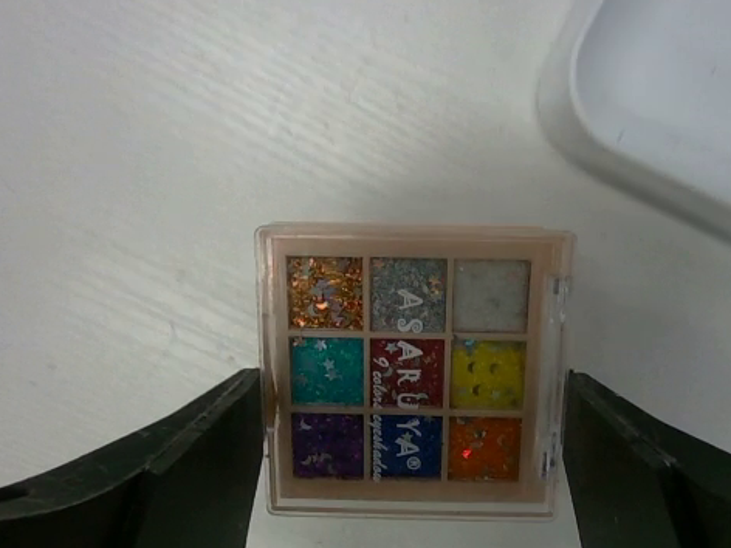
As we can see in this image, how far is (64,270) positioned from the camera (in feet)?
0.685

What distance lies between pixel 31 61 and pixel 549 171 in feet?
0.549

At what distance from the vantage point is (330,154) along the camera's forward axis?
0.644ft

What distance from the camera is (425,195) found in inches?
7.66

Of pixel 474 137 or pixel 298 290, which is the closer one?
pixel 298 290

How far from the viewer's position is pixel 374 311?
0.443 feet

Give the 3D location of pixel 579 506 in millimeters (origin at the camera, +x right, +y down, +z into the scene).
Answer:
(45, 49, 124)

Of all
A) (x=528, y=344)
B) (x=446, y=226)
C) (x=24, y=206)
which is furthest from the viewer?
(x=24, y=206)

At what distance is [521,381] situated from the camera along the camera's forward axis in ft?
0.442

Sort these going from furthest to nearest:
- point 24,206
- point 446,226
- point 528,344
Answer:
1. point 24,206
2. point 446,226
3. point 528,344

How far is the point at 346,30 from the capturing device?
0.192 metres

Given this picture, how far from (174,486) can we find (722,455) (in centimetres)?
8.2

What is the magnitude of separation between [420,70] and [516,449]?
0.118 m

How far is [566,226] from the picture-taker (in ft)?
0.627

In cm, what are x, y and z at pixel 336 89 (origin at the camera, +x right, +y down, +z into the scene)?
(-0.9, -5.8, 19.4)

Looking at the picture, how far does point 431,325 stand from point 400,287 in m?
0.011

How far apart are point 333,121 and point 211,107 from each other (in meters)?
0.039

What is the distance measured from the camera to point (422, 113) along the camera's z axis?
192 mm

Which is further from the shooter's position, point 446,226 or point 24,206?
point 24,206

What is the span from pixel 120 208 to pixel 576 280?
15.0 centimetres

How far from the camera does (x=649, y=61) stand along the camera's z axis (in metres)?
0.182

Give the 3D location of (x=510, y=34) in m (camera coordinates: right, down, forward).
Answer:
(0.045, -0.074, 0.187)

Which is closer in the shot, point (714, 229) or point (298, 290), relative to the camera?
point (298, 290)
